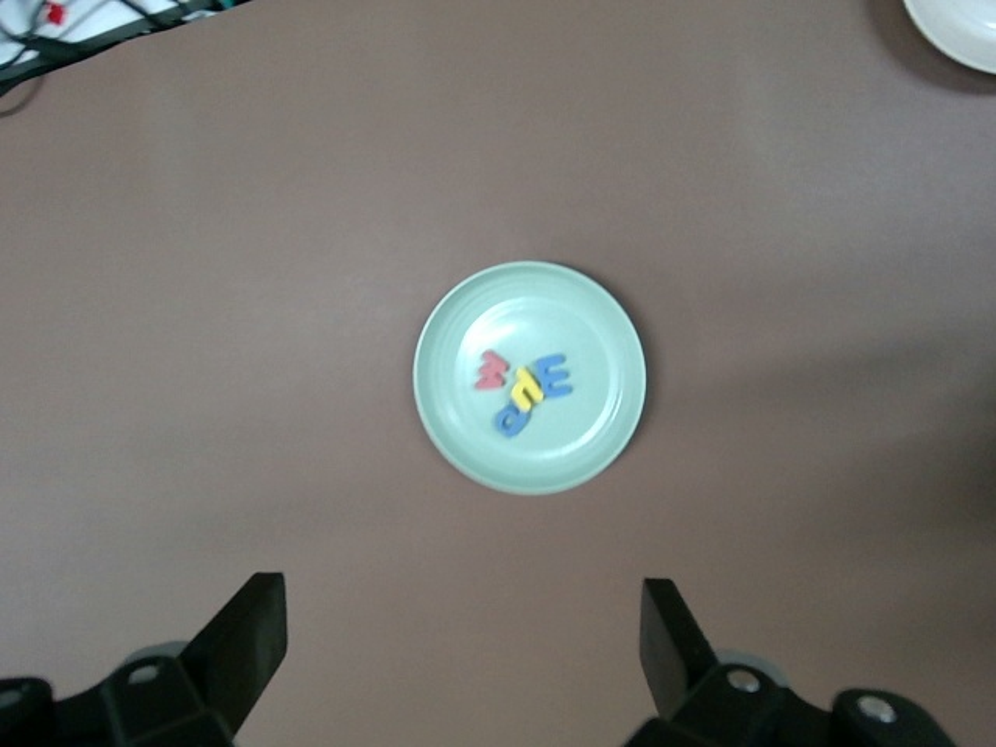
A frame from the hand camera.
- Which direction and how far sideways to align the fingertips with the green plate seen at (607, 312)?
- right 9.7 cm
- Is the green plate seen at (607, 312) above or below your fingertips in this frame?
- above
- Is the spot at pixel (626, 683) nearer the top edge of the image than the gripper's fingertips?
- no
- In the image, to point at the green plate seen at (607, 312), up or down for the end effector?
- up
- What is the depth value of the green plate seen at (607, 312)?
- around 50.2 cm
